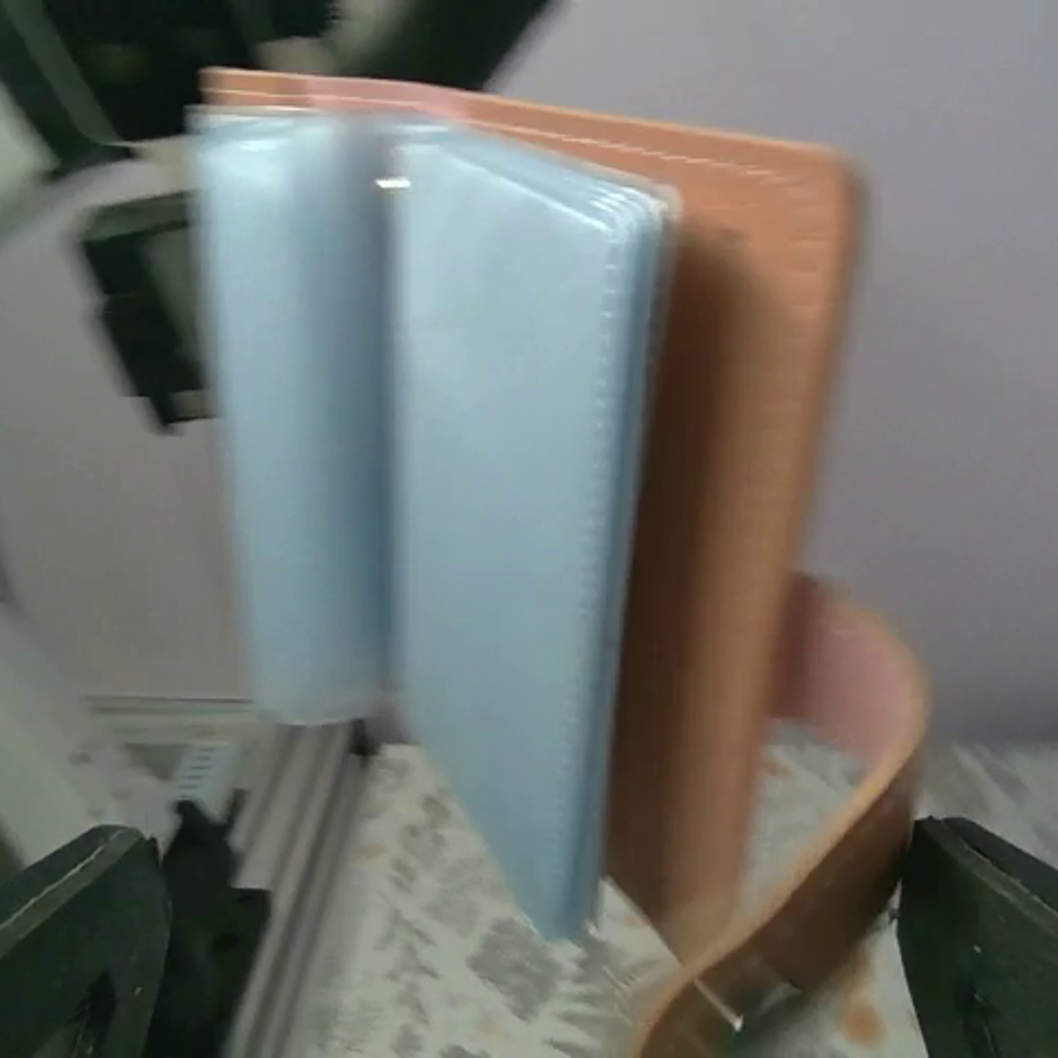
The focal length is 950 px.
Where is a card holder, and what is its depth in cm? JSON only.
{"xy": [287, 166], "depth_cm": 12.0}
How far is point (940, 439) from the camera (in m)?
0.680
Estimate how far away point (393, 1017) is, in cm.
57.1
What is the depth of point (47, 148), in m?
0.302
